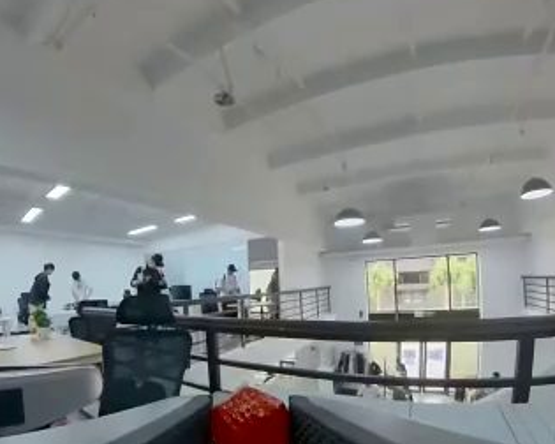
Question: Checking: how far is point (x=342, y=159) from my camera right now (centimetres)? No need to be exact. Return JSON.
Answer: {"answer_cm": 510}

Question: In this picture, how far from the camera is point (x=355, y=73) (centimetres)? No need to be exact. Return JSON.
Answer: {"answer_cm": 320}

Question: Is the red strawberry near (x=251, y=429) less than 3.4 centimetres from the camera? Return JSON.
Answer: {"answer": false}

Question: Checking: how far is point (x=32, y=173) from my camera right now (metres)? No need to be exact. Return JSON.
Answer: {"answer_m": 1.73}

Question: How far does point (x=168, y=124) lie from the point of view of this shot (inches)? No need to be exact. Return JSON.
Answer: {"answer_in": 126}

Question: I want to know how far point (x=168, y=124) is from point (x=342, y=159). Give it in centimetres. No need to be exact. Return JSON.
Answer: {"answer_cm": 324}

